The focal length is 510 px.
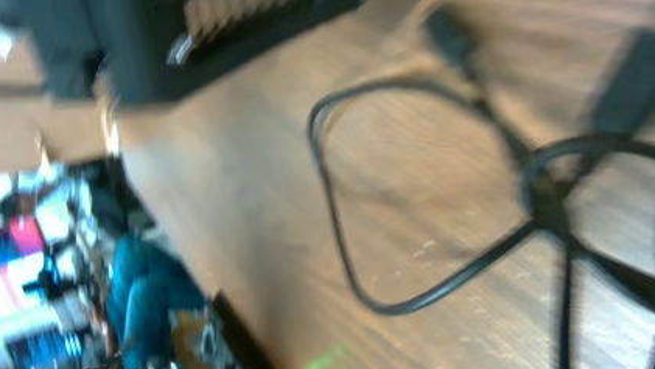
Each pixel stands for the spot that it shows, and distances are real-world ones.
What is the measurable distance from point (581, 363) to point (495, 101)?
10.1cm

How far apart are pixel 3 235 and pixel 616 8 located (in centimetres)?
291.1

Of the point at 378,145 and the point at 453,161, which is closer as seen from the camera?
the point at 453,161

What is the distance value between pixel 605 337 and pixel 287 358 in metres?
0.345

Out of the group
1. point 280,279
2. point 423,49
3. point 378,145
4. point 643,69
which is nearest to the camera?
point 643,69

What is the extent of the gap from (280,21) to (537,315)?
14.4cm

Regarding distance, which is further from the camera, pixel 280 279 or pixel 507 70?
pixel 280 279

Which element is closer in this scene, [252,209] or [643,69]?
[643,69]

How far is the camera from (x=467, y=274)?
21.7 centimetres

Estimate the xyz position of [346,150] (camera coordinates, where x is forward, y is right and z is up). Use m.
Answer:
(0.272, 0.010, 0.018)

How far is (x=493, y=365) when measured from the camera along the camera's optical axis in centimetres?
21.9

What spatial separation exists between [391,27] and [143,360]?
1.740 meters

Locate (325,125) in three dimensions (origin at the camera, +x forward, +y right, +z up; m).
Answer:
(0.282, 0.000, 0.032)

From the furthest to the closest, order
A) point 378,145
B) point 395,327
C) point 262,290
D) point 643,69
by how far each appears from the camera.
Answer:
point 262,290, point 395,327, point 378,145, point 643,69

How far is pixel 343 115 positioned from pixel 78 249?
260.5 cm

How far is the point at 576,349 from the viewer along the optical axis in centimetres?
17.7

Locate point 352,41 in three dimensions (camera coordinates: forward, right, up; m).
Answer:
(0.239, 0.012, 0.066)

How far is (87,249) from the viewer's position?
2.529 metres

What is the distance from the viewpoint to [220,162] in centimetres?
45.5

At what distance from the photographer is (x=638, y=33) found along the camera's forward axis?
0.132 m

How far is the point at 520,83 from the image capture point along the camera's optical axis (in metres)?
0.168

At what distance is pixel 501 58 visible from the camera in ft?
0.563

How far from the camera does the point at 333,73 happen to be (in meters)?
0.261
